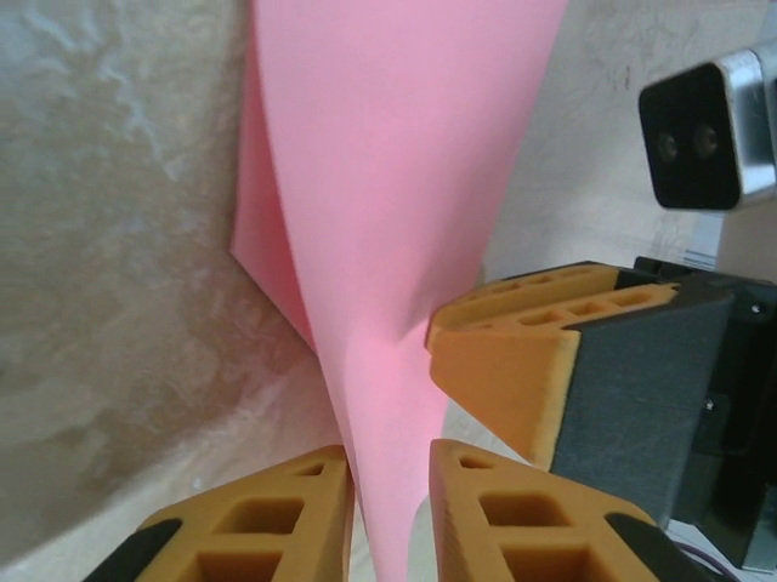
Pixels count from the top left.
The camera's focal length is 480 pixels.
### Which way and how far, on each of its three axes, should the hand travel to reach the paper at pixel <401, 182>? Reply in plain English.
You'd move 0.3 cm right, 4.4 cm up and 4.8 cm forward.

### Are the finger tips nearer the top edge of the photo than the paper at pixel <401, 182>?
No.

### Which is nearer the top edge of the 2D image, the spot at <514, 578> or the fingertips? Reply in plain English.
The fingertips are nearer the top of the 2D image than the spot at <514, 578>.

